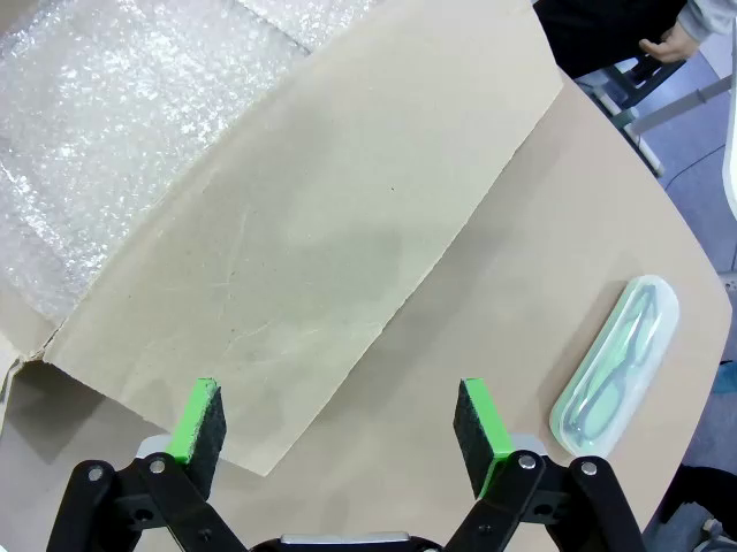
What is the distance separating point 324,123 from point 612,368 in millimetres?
258

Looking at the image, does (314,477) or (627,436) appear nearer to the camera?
(314,477)

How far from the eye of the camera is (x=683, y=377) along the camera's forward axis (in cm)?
32.0

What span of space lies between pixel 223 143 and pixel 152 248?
47 mm

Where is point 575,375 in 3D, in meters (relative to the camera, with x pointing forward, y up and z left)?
(0.276, -0.067, -0.152)

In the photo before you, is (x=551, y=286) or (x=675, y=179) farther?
(x=675, y=179)

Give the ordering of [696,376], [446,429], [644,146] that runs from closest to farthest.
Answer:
1. [446,429]
2. [696,376]
3. [644,146]

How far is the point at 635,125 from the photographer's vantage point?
1.429 metres

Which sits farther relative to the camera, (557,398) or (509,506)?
(557,398)

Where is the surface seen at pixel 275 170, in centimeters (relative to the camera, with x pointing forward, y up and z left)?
(15.7, 4.5, 3.7)

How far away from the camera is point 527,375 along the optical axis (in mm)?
272

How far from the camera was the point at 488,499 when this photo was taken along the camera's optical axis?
0.080m

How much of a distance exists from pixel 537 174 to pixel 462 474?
224 mm

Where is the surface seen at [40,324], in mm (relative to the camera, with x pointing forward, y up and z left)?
(140, -18, 143)

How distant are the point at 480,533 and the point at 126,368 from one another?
13.5cm

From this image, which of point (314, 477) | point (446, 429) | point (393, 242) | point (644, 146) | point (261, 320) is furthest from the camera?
point (644, 146)

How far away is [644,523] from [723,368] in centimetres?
139.8

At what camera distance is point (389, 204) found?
0.652ft

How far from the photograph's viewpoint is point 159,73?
0.226 m

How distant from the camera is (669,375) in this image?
313 millimetres

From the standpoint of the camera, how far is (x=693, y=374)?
32.5 cm

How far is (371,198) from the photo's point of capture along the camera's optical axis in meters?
0.191

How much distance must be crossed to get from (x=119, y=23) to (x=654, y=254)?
483 mm
